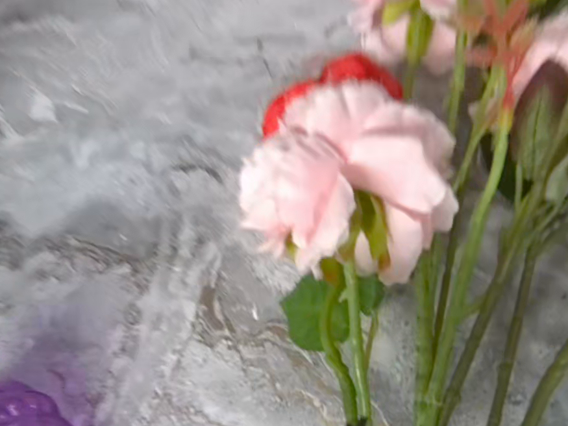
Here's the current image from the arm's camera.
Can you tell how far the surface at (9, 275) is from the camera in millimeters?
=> 300
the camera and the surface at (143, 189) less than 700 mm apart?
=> Yes.
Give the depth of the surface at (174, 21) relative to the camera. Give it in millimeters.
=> 328
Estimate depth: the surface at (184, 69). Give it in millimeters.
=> 307
